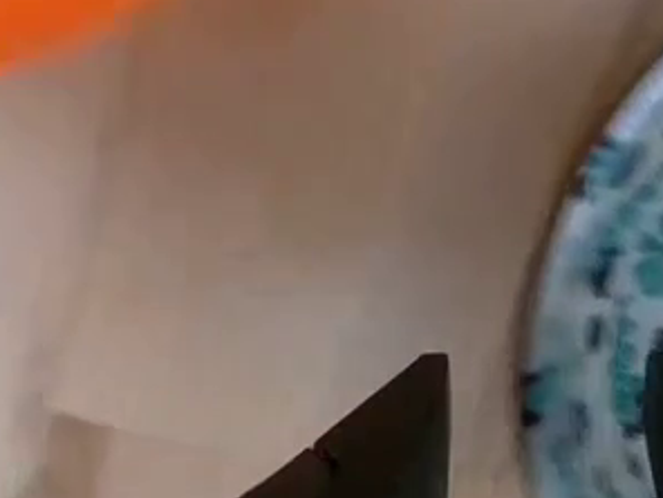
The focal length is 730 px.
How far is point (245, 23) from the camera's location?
0.434 ft

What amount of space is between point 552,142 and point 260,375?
0.074 metres

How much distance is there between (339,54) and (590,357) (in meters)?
0.069

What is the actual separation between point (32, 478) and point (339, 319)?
0.071 meters

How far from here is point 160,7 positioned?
13.3 cm

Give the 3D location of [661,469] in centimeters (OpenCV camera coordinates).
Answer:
(4.2, 2.9, 8.8)

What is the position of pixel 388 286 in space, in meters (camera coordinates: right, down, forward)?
(0.012, 0.007, 0.146)

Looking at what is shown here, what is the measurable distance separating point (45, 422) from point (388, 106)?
0.093 m

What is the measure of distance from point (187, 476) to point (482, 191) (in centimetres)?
8.6

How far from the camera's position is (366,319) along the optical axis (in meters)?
0.148

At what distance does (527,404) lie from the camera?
0.092 metres

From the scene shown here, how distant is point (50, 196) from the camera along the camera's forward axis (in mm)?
144

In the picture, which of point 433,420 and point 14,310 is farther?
point 14,310

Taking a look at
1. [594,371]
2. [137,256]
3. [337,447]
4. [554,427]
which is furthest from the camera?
[137,256]

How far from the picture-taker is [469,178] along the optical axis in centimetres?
13.8

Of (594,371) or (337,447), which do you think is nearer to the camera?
(337,447)

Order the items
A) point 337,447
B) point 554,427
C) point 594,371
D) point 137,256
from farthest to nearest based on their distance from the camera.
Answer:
1. point 137,256
2. point 594,371
3. point 554,427
4. point 337,447

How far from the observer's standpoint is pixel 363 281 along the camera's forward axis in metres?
0.146

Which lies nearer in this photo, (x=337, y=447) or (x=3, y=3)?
(x=337, y=447)

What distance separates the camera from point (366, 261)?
144 mm

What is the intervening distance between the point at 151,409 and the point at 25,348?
2.6 centimetres

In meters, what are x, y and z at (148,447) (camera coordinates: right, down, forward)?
(-0.036, 0.041, 0.159)

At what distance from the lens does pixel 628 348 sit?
5.08 inches
